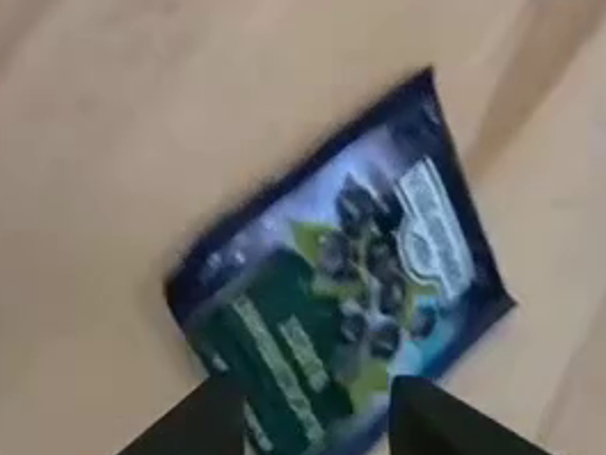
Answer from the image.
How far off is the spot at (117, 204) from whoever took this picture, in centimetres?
12.3 centimetres.
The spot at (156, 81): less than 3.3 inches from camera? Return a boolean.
False
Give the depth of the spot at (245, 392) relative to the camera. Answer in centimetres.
13.7 centimetres.
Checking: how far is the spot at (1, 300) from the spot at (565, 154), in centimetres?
14.5 centimetres.
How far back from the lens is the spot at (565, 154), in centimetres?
19.6 centimetres.
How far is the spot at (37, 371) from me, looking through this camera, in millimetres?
117 millimetres.
